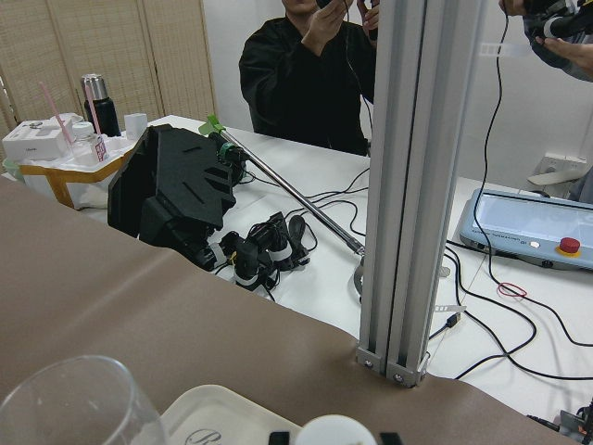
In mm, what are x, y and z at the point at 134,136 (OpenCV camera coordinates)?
(-391, -203, 1029)

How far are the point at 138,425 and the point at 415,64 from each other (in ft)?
0.86

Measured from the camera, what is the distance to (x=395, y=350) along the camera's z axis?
0.41m

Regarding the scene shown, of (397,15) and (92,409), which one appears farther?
(397,15)

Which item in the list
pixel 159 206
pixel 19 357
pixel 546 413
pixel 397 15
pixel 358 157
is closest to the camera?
pixel 397 15

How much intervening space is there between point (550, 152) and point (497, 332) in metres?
1.74

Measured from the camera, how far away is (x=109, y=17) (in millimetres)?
1858

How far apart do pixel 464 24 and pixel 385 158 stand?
0.339ft

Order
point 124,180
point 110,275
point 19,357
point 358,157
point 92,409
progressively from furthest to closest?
point 358,157, point 124,180, point 110,275, point 19,357, point 92,409

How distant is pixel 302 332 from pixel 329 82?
101.4 cm

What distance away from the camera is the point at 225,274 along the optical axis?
0.74m

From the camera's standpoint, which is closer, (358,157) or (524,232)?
(524,232)

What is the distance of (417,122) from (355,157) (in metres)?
0.90

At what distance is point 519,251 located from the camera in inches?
29.14

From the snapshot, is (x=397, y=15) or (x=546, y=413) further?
(x=546, y=413)

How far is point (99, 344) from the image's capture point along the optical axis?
0.49 metres

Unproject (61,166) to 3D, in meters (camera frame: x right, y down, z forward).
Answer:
(-0.503, -0.117, 0.913)

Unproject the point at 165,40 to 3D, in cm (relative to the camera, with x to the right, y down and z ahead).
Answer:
(-65.3, -89.3, 211.5)

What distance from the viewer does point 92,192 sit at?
0.92 meters

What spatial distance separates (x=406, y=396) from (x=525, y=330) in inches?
12.16

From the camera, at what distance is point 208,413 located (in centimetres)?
40.5

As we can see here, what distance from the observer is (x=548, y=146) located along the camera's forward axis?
2.02 metres

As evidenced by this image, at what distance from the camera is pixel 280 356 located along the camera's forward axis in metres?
0.46
